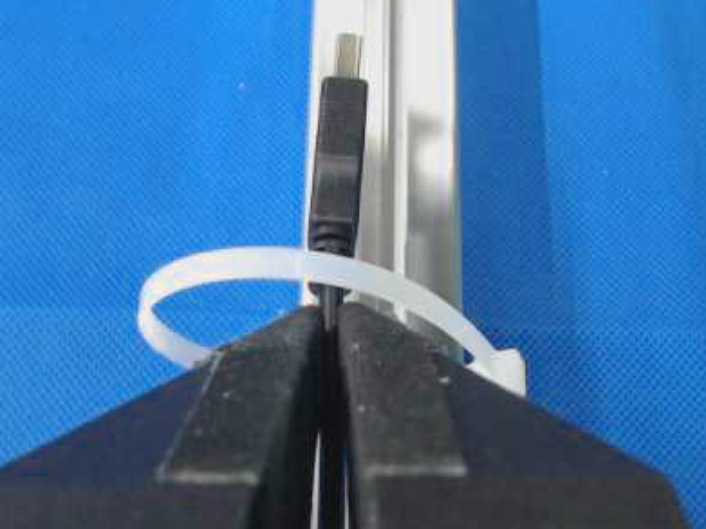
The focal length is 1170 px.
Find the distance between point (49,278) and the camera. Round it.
About 0.24 metres.
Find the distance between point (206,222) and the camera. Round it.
About 0.25 metres.
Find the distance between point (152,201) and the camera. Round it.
About 0.25 metres.
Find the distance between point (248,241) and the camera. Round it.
About 0.25 metres.
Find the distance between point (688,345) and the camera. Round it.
About 0.24 metres.
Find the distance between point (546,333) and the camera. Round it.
About 0.24 metres.
